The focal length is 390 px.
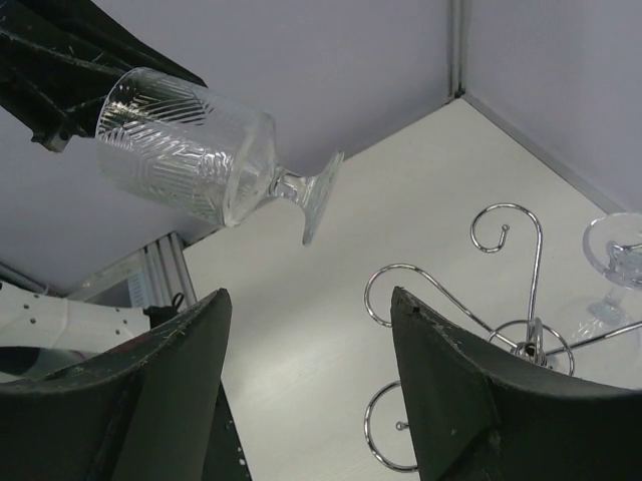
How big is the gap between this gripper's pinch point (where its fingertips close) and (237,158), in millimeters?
75

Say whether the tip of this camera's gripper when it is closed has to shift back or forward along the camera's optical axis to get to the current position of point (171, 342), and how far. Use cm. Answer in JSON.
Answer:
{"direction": "back", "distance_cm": 5.7}

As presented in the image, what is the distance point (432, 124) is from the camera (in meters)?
0.852

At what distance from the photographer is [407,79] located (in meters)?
0.849

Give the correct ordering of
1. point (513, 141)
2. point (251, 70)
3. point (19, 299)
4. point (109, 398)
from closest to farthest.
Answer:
point (109, 398)
point (19, 299)
point (251, 70)
point (513, 141)

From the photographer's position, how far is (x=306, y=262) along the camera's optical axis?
0.747 m

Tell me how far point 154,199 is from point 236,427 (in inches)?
20.58

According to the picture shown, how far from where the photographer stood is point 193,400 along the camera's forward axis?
0.337 feet

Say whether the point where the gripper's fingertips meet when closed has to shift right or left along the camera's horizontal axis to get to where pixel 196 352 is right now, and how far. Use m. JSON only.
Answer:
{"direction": "left", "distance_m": 0.029}

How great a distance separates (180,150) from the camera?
18.2 centimetres

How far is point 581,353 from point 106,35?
649 mm

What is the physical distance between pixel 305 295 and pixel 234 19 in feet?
1.553

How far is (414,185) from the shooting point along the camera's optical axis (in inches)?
30.61

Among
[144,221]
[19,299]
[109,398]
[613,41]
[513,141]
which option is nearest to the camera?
[109,398]

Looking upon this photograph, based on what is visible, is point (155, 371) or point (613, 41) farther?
point (613, 41)

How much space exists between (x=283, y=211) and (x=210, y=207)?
25.17 inches

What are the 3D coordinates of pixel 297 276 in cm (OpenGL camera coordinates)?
(-4.4, -6.0, -73.6)

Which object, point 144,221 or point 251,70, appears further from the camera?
point 144,221

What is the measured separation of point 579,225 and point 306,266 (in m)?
0.473

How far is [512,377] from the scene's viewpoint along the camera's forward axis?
0.230 feet

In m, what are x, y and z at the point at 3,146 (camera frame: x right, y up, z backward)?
(-0.501, 0.153, -0.614)

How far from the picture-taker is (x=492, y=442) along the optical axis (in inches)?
2.47

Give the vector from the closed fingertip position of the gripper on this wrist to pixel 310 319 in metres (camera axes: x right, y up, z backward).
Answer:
(-0.014, -0.111, -0.535)

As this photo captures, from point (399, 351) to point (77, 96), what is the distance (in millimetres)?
223

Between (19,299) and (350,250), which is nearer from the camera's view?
(19,299)

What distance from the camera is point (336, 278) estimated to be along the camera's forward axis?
2.339 feet

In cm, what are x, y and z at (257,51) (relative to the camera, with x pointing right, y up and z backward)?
(-11.0, 33.2, -67.4)
